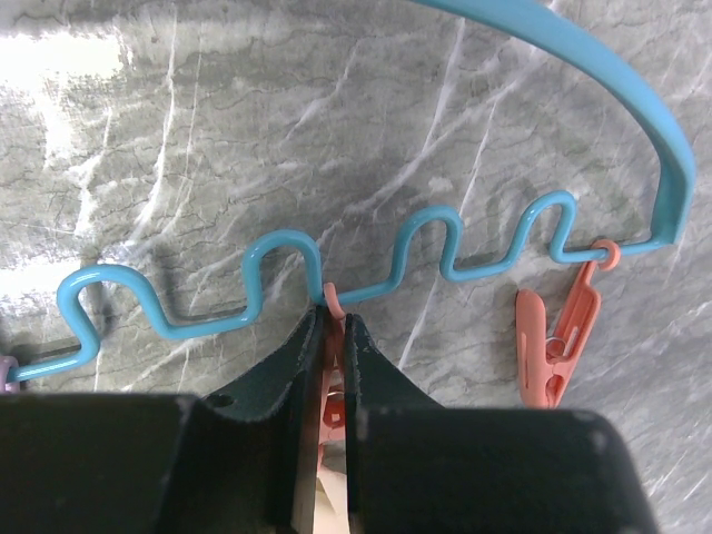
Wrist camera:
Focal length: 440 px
<question>What depth would a depth sensor at the camera report for the surface at (166, 56)?
1. 18.0 centimeters
2. 10.9 centimeters
3. 4.0 centimeters
4. 6.6 centimeters</question>
<answer>2</answer>
<question>what is distance of the surface at (371, 243) to the camera
1. 9.5 centimeters
2. 14.9 centimeters</question>
<answer>2</answer>
<question>closest to cam between the surface at (306, 273) and the surface at (40, 66)?
1. the surface at (306, 273)
2. the surface at (40, 66)</question>
<answer>2</answer>
<question>Tell me which of the surface at (413, 169) and the surface at (614, 220) is more distant from the lens.
1. the surface at (413, 169)
2. the surface at (614, 220)</question>
<answer>2</answer>
<question>Distance between the surface at (306, 273) and the surface at (413, 169) please
1. 2.4 centimeters
2. 20.5 centimeters
3. 10.0 centimeters
4. 4.9 centimeters</question>
<answer>4</answer>
<question>What is the distance between the camera and the surface at (107, 250)?
1. 18.4 centimeters
2. 12.3 centimeters</question>
<answer>2</answer>
